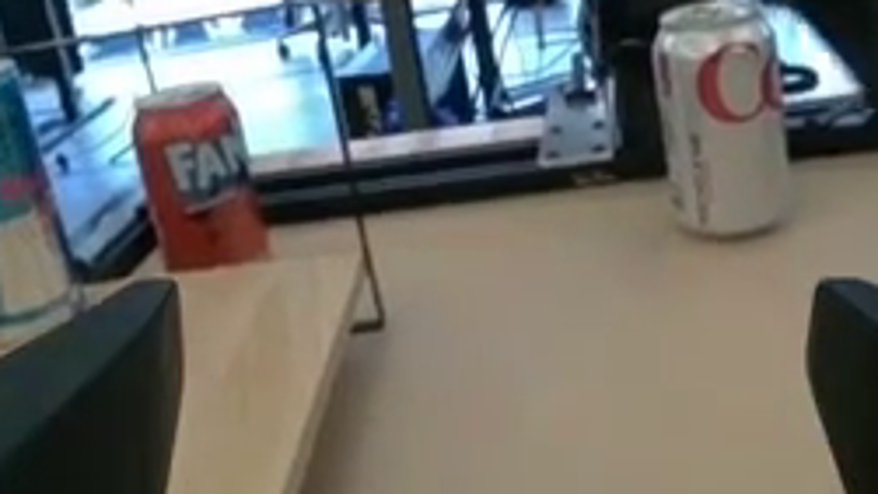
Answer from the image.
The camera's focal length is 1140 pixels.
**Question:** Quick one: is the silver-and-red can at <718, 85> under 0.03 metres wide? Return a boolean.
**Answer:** false

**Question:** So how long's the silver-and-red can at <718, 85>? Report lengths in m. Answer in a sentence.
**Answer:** The estimated length of the silver-and-red can at <718, 85> is 0.127 metres.

